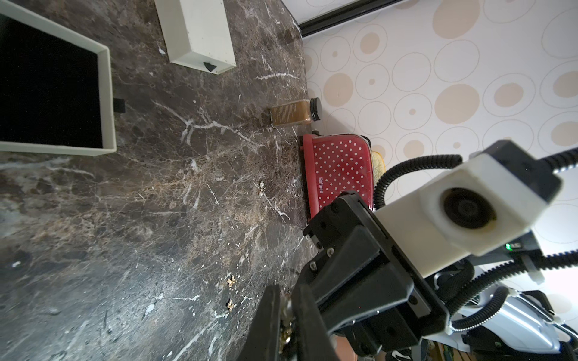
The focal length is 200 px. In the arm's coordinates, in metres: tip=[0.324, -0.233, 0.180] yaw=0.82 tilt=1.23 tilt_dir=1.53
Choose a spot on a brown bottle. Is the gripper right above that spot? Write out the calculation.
Brown bottle: at (302, 112)
Spot straight below the gripper: (100, 265)
Error right in the picture ≈ 0.262 m
Error up in the picture ≈ 0.238 m
Picture right, in the arm's axes = (cos(yaw), sin(yaw)) = (cos(0.82), sin(0.82)) = (0.682, 0.731)
Picture up, in the arm's axes = (-sin(yaw), cos(yaw)) = (-0.731, 0.682)
Move = error right · picture right + error up · picture up = 0.262 · (0.682, 0.731) + 0.238 · (-0.731, 0.682) = (0.005, 0.354) m
Target = tip + move = (0.324, -0.233) + (0.005, 0.354) = (0.329, 0.121) m
Length of the move = √(0.005² + 0.354²) = 0.354 m
Lined up (within 0.02 m)? 0.354 ≥ 0.02, so no
